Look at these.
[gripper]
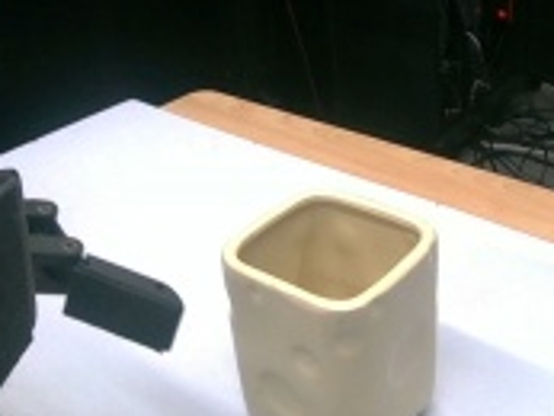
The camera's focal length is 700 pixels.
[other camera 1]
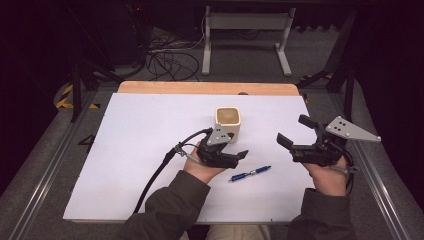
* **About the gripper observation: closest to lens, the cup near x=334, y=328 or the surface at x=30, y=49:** The cup near x=334, y=328
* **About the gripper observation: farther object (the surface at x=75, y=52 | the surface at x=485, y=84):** The surface at x=485, y=84
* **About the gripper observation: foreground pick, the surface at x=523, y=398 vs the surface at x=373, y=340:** The surface at x=373, y=340
